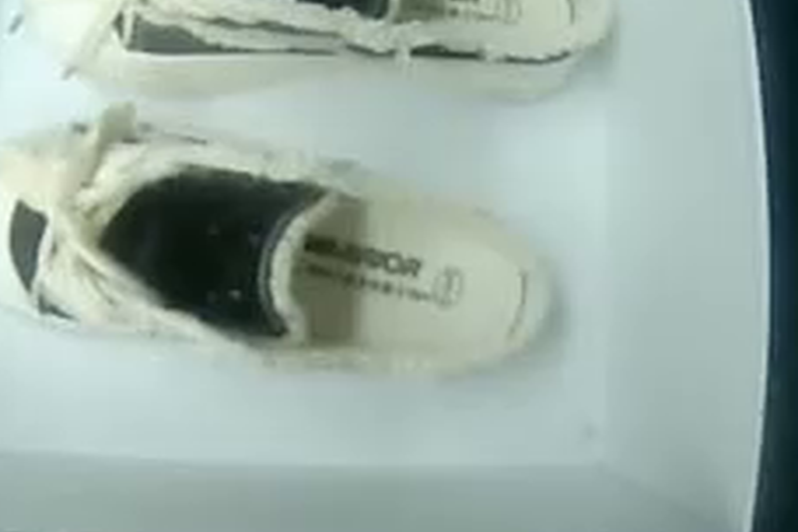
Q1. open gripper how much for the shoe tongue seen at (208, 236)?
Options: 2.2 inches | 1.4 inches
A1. 2.2 inches

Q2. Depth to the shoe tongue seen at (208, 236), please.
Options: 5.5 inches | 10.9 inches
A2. 10.9 inches

